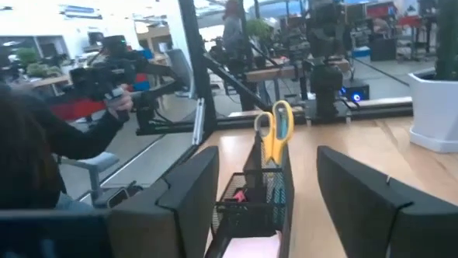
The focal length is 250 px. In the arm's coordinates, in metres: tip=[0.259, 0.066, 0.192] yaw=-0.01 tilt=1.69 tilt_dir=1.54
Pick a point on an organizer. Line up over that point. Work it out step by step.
Organizer: pixel (252, 218)
Going straight down, the gripper lands: below the picture
Gap right in the picture ~ -0.029 m
Gap up in the picture ~ 0.177 m
Picture right, in the arm's axes = (cos(yaw), sin(yaw)) = (cos(-0.01), sin(-0.01)) = (1.000, -0.010)
Picture up, in the arm's axes = (-sin(yaw), cos(yaw)) = (0.010, 1.000)
Move = gap right * picture right + gap up * picture up = -0.029 * (1.000, -0.010) + 0.177 * (0.010, 1.000) = (-0.027, 0.177) m
Goal = tip + move = (0.259, 0.066) + (-0.027, 0.177) = (0.232, 0.243) m
Length of the move = sqrt((-0.027)**2 + 0.177**2) = 0.179 m
Lined up before the move (within 0.02 m)? 0.179 >= 0.02, so no
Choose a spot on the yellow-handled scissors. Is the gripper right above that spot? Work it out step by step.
Yellow-handled scissors: pixel (276, 136)
Going straight down, the gripper lands: below the picture
Gap right in the picture ~ 0.019 m
Gap up in the picture ~ 0.246 m
Picture right, in the arm's axes = (cos(yaw), sin(yaw)) = (cos(-0.01), sin(-0.01)) = (1.000, -0.010)
Picture up, in the arm's axes = (-sin(yaw), cos(yaw)) = (0.010, 1.000)
Move = gap right * picture right + gap up * picture up = 0.019 * (1.000, -0.010) + 0.246 * (0.010, 1.000) = (0.021, 0.246) m
Goal = tip + move = (0.259, 0.066) + (0.021, 0.246) = (0.280, 0.312) m
Length of the move = sqrt(0.021**2 + 0.246**2) = 0.247 m
Lined up (within 0.02 m)? 0.247 >= 0.02, so no
